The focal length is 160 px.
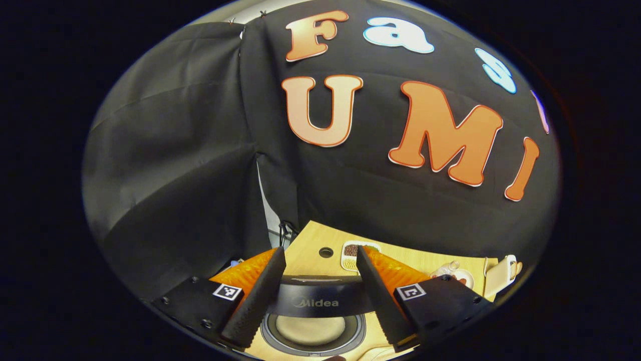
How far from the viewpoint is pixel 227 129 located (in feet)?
2.045

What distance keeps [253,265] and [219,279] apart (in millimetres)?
33

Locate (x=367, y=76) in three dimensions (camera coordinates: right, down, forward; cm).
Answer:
(15.0, -39.1, 39.1)

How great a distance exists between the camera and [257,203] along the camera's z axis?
974mm

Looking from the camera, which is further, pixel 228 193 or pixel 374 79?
pixel 228 193

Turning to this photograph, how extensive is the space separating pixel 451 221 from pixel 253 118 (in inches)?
41.33

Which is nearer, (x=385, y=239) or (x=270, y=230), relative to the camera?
(x=385, y=239)

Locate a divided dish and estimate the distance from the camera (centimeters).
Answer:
[350, 249], 57.0 centimeters

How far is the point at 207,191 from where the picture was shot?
0.570 m

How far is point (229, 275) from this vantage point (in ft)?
0.266

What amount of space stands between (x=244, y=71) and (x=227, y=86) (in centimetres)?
14.7

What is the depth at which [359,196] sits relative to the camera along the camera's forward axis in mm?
609

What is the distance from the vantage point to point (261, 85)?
62.6 centimetres

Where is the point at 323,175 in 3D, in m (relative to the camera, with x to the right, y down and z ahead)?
(0.013, -0.036, 0.661)

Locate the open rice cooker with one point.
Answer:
[314, 321]

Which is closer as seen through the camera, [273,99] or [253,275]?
[253,275]

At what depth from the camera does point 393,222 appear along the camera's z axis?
57.3 centimetres

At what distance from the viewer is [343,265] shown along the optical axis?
0.500 metres

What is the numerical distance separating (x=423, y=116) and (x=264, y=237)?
1.325m
